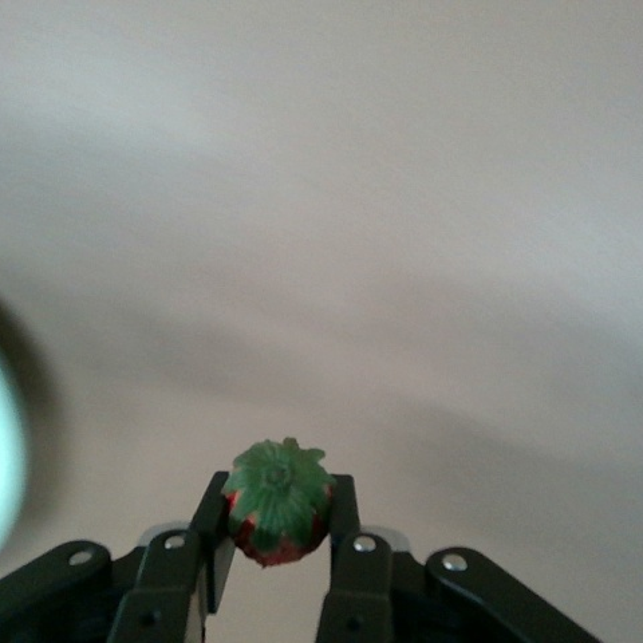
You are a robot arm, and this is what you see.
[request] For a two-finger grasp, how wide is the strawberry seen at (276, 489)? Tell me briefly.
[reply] 1.1 inches or so.
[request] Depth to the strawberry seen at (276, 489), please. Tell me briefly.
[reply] Approximately 5.2 inches.
